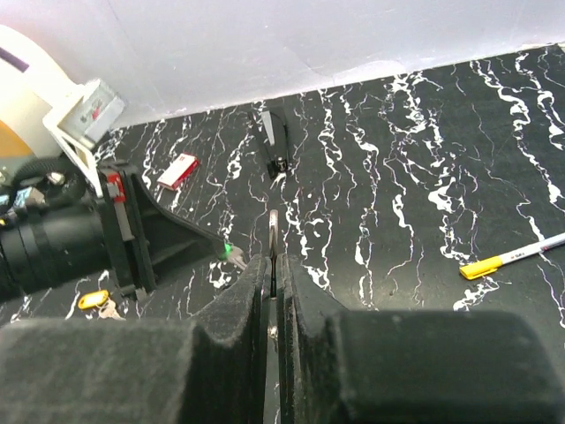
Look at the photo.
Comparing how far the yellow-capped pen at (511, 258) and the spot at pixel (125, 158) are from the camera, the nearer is the yellow-capped pen at (511, 258).
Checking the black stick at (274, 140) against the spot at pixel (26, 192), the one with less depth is the black stick at (274, 140).
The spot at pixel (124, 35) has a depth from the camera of 61.8 centimeters.
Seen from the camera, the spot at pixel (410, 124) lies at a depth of 53.5 centimeters.
